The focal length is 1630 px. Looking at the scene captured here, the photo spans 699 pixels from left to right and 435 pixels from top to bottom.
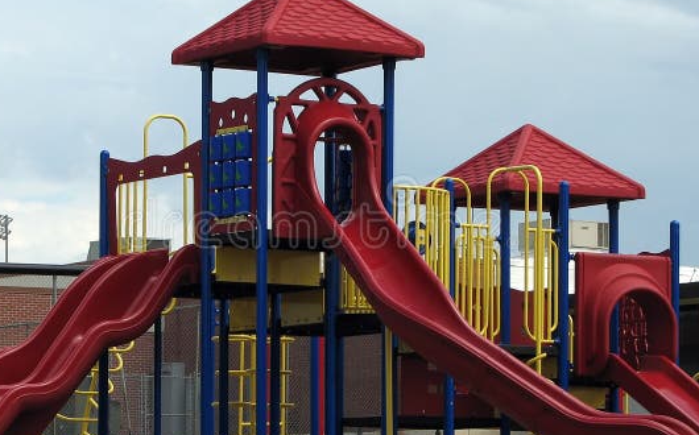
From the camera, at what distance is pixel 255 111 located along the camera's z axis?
14850 millimetres

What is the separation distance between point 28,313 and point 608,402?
18.3 m

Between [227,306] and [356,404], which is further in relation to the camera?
[356,404]

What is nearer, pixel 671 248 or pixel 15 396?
pixel 15 396

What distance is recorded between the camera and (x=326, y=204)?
52.6 ft

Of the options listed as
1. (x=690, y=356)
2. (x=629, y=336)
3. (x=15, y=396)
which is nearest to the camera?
(x=15, y=396)

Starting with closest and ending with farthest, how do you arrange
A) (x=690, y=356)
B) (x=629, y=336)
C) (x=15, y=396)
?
(x=15, y=396)
(x=629, y=336)
(x=690, y=356)

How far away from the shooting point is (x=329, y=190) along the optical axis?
16076 millimetres

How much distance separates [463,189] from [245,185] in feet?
11.9

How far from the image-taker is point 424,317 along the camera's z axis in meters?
14.4

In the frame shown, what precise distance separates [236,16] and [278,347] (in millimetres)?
3467

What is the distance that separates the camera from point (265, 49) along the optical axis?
1487 cm

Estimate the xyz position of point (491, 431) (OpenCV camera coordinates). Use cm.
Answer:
(330, 499, 3805)

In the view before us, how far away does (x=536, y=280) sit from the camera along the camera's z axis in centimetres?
1605

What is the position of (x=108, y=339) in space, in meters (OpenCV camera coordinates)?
(-2.20, 1.11, 14.84)

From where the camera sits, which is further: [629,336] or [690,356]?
[690,356]

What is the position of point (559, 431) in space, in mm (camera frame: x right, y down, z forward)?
(1803, 1837, 14018)

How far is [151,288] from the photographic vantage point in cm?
1539

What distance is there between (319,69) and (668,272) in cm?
425

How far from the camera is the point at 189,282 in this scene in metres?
15.4

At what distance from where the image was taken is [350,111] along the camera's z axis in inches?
605

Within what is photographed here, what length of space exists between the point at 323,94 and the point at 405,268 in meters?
1.87

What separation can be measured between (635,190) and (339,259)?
14.9 ft
